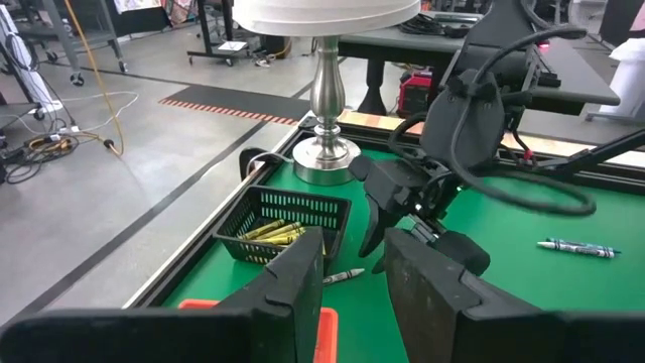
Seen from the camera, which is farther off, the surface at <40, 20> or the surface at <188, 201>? The surface at <40, 20>, it's more distant.
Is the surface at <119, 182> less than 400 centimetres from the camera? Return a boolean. true
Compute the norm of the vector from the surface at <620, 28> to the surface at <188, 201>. They're about 515 centimetres apart.
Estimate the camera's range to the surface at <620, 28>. It's roughly 388 centimetres from the lens.
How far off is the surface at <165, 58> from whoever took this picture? I'd estimate 417 centimetres.
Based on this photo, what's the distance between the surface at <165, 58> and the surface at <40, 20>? Best guess: 126 centimetres.
